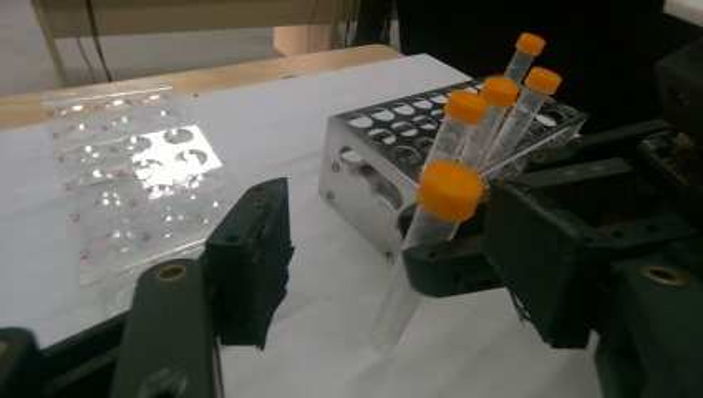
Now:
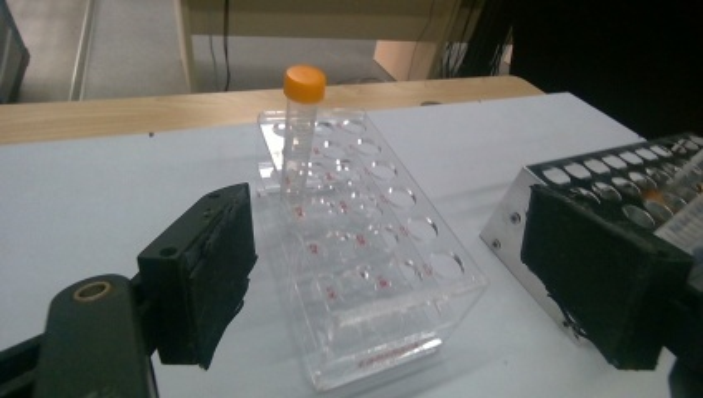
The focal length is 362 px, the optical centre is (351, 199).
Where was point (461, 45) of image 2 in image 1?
[354, 24]
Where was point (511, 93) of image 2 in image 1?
[372, 60]
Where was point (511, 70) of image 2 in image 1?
[401, 41]
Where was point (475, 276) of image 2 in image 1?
hidden
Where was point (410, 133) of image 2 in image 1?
[259, 107]
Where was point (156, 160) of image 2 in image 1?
out of view
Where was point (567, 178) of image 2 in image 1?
[371, 122]
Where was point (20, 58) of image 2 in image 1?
out of view
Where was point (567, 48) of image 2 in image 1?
[444, 17]
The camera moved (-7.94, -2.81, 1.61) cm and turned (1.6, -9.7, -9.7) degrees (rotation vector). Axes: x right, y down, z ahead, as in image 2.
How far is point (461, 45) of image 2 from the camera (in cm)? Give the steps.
In image 1: (354, 24)
Lens distortion: small
Corrected for the turn = (354, 24) rotated by (-1.6, 9.7, 9.7) degrees = (444, 41)
Shift in x = 444 - 461 = -17 px
Pixels from centre = 444 - 351 = 93 px
Depth = (focal length * move right - pixels from centre * move ahead) / shift = (362 * (-7.94) - 93 * 1.61) / (-17) = (-2874.28 - 149.73) / (-17) = -3024.01 / (-17) = 177.9 cm
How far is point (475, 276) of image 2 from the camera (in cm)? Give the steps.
In image 1: hidden, so can't triangulate
Depth by eye ~ 17.0 cm
